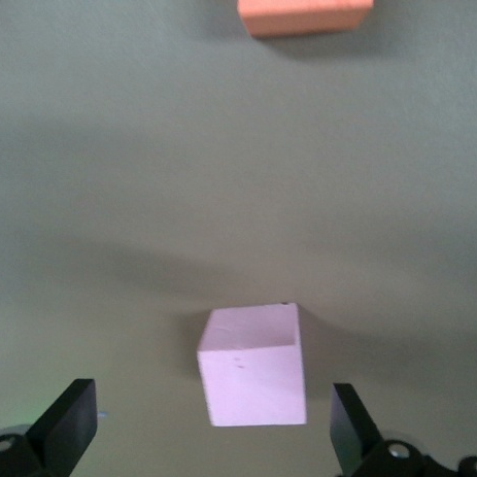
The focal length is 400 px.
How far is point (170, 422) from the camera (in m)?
0.35
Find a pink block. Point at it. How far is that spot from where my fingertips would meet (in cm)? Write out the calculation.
Where the fingertips would meet: pixel (214, 402), depth ≈ 16.4 cm
Pink block: pixel (248, 352), depth ≈ 24.5 cm
Forward = object depth - fingertip depth = 24.5 - 16.4 = 8.1 cm
Right of the fingertips ≈ 1.6 cm
Down from the fingertips ≈ 0.0 cm
Distance = sqrt(forward^2 + right^2 + down^2) = sqrt(8.1^2 + 1.6^2 + 0.0^2) = 8.3 cm
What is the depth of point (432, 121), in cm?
24.4
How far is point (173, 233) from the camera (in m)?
0.29
